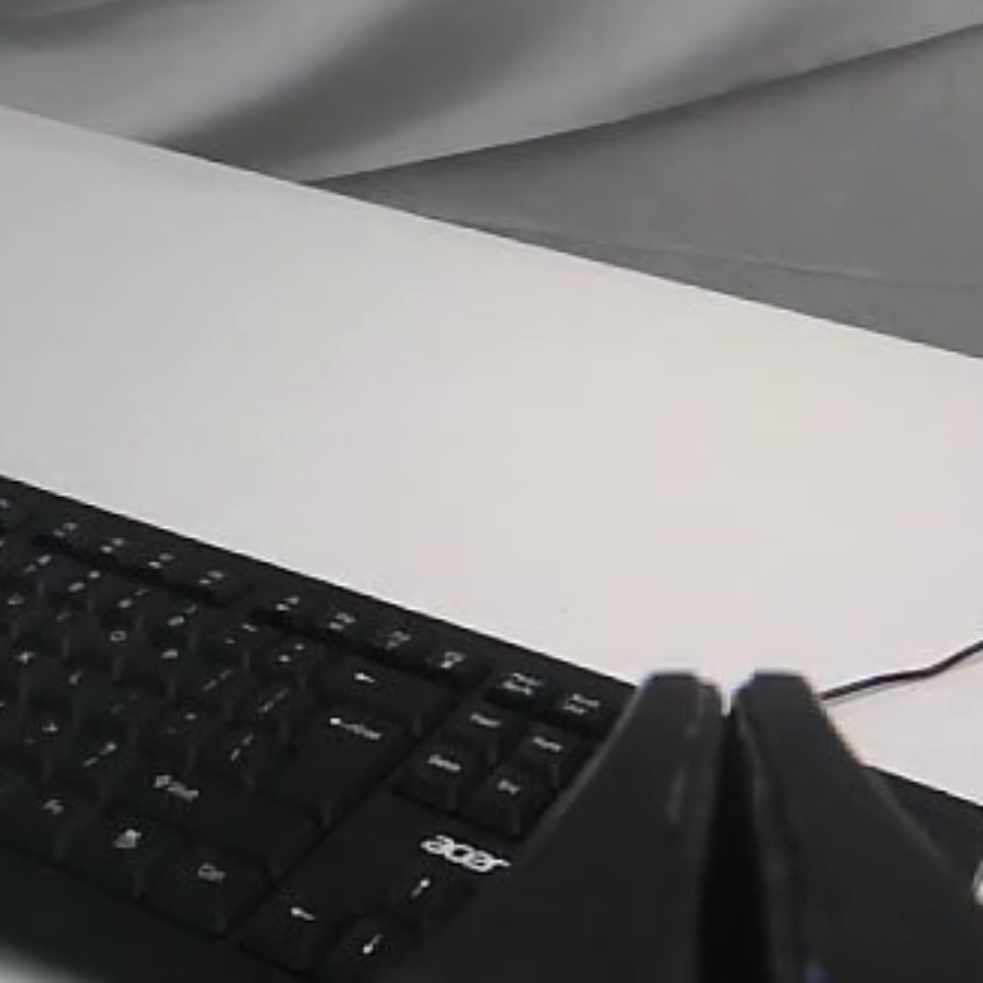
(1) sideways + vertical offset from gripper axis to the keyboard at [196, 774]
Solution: Left 12.9 cm / down 13.9 cm
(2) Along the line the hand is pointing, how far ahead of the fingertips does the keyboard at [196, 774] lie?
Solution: 22.9 cm
